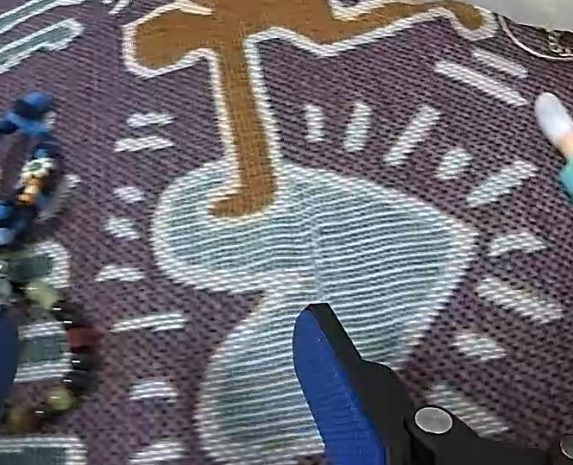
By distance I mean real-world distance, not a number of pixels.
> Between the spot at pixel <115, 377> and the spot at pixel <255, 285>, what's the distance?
Roughly 5.7 centimeters in a straight line.
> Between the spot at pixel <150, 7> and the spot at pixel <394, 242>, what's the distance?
Roughly 18.2 centimeters in a straight line.
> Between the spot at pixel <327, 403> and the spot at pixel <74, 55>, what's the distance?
Roughly 22.7 centimeters in a straight line.
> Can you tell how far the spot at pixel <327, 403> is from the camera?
Close to 10.4 centimeters.
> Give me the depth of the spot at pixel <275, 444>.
Close to 15.3 centimeters.
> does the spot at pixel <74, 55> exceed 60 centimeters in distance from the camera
no
